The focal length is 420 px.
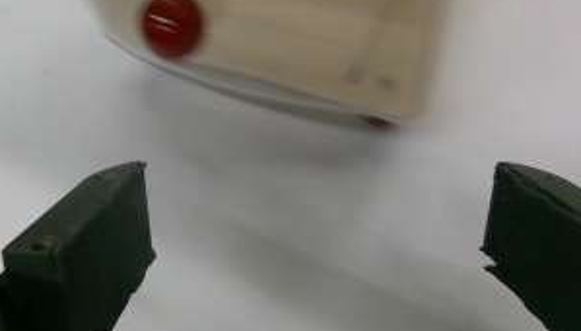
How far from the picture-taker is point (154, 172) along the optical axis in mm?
158

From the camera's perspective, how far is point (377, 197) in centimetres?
14.1

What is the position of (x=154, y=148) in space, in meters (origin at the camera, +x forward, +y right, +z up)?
(0.164, -0.053, 0.006)

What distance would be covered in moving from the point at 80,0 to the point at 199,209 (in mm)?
153

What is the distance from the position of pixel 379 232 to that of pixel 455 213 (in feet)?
0.082

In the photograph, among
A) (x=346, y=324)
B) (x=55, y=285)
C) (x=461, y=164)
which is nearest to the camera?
(x=55, y=285)

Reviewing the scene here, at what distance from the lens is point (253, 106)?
6.66 inches

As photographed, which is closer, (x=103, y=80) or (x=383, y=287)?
(x=383, y=287)

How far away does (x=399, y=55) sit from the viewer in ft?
0.553

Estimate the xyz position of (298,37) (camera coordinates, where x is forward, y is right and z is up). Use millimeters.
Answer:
(179, 3, 54)

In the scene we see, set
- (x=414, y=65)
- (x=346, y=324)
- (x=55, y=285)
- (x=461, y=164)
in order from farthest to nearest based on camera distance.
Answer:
(x=414, y=65) → (x=461, y=164) → (x=346, y=324) → (x=55, y=285)

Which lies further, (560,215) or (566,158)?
(566,158)

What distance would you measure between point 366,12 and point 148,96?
10.1cm

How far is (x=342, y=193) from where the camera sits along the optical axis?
14.4 cm

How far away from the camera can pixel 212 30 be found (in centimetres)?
18.5

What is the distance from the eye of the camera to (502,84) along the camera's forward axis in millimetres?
160

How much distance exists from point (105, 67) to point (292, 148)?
0.103 m

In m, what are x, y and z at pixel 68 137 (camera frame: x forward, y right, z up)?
(0.173, -0.092, 0.012)

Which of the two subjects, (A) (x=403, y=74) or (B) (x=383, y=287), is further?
(A) (x=403, y=74)

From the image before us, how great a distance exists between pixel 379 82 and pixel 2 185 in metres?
0.153

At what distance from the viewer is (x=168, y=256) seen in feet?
0.456

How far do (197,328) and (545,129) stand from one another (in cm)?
13.3

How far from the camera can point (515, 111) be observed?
0.153 m
